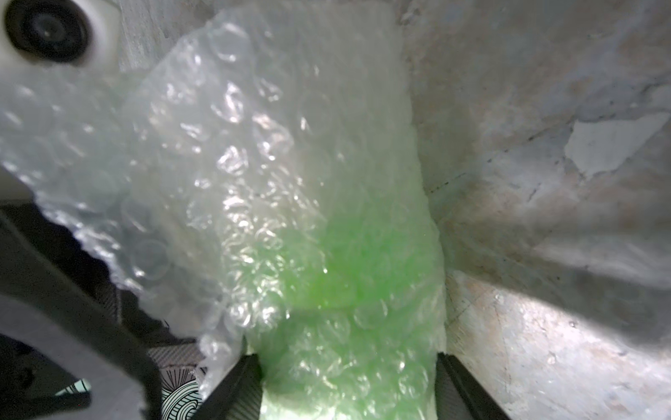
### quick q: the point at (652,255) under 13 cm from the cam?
yep

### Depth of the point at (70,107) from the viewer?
7.1 cm

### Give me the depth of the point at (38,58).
8.5 cm

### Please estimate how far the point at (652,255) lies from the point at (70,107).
15.6 cm

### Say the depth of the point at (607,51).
7.2 cm

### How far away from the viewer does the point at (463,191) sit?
10.6 cm

